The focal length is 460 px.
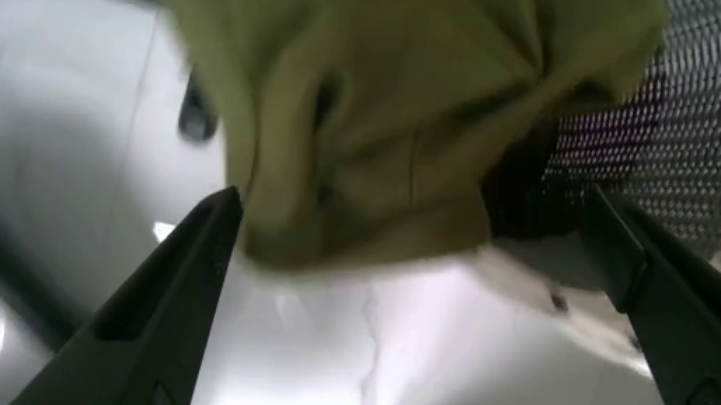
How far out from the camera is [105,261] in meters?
0.508

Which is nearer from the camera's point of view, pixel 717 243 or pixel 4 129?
pixel 717 243

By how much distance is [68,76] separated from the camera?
1.549ft

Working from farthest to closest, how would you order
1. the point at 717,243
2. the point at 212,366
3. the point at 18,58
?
the point at 212,366, the point at 18,58, the point at 717,243

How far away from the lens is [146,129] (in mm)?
501

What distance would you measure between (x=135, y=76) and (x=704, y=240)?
0.586 m

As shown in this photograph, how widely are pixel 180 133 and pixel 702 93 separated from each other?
598mm

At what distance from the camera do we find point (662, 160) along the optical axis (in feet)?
1.688

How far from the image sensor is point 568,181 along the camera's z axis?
0.596 metres

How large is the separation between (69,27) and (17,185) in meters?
0.171

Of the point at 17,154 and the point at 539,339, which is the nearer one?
the point at 17,154

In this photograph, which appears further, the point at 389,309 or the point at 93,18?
the point at 389,309

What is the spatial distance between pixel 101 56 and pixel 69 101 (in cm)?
5.7

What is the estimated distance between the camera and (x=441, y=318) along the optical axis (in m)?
0.661

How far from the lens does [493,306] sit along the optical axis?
2.258ft

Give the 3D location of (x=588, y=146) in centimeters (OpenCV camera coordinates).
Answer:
(30.8, -7.6, 59.8)

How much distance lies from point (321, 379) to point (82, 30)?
50.0 cm

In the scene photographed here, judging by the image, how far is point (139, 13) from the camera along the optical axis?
0.484 metres

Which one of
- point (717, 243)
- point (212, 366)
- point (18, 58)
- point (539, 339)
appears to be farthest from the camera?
point (539, 339)

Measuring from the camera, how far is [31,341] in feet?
1.632

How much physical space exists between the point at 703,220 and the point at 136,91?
586 millimetres

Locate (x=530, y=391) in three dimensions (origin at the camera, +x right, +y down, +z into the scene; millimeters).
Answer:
(286, 319, 739)

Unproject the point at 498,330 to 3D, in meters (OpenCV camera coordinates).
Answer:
(0.217, 0.201, 0.697)
